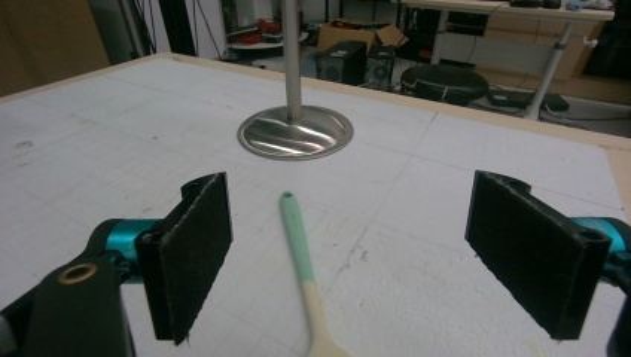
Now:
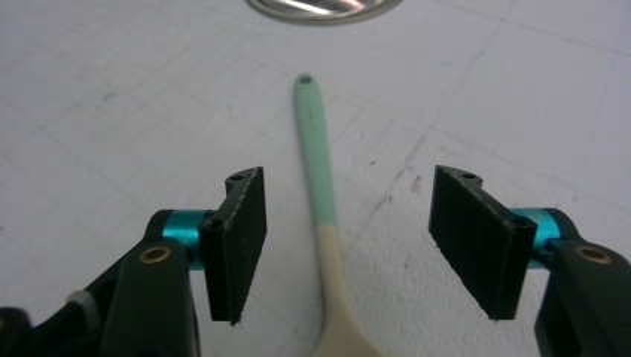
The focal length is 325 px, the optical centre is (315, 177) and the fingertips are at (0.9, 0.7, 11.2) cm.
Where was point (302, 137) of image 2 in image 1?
[288, 231]
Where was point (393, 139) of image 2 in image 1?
[347, 229]
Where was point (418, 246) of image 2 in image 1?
[368, 292]
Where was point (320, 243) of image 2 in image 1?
[305, 294]
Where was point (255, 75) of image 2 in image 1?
[252, 193]
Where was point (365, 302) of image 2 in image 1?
[337, 328]
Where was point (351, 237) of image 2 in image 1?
[325, 290]
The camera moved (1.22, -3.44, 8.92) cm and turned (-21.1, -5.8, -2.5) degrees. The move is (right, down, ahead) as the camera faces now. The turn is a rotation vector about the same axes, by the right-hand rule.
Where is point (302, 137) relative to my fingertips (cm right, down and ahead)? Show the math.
Match in image 1: (288, 231)
Lens distortion: small
With the camera's turn undone = (288, 231) rotated by (21.1, 5.8, 2.5) degrees = (322, 109)
Disparity in y = 109 - 137 = -28 px
Pixels from centre = 109 - 177 = -68 px
Depth = (focal length * move down - pixels from centre * move ahead) / disparity = (325 * (-3.44) - (-68) * 8.92) / (-28) = (-1118 - (-606.56)) / (-28) = -511.44 / (-28) = 18.3 cm
Right of the camera = (x - centre x) * depth / focal length = (302 - 315) * 18.3 / 325 = -0.7 cm
Down from the camera = (y - centre y) * depth / focal length = (137 - 177) * 18.3 / 325 = -2.3 cm
From the fingertips = (right, down, depth) - fingertips = (-0.7, -2.3, 18.3) - (0.9, 0.7, 11.2) = (-1.6, -3.0, 7.1) cm
Would closing now pinch that exact spot? no
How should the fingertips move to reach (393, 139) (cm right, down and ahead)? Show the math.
Match in image 1: (347, 229)
Lens distortion: small
With the camera's turn undone = (347, 229) rotated by (21.1, 5.8, 2.5) degrees = (382, 110)
Disparity in y = 110 - 139 = -29 px
Pixels from centre = 110 - 177 = -67 px
Depth = (focal length * move down - pixels from centre * move ahead) / disparity = (325 * (-3.44) - (-67) * 8.92) / (-29) = (-1118 - (-597.64)) / (-29) = -520.36 / (-29) = 17.9 cm
Right of the camera = (x - centre x) * depth / focal length = (393 - 315) * 17.9 / 325 = 4.3 cm
Down from the camera = (y - centre y) * depth / focal length = (139 - 177) * 17.9 / 325 = -2.1 cm
From the fingertips = (right, down, depth) - fingertips = (4.3, -2.1, 17.9) - (0.9, 0.7, 11.2) = (3.4, -2.8, 6.7) cm
Would closing now pinch that exact spot? no
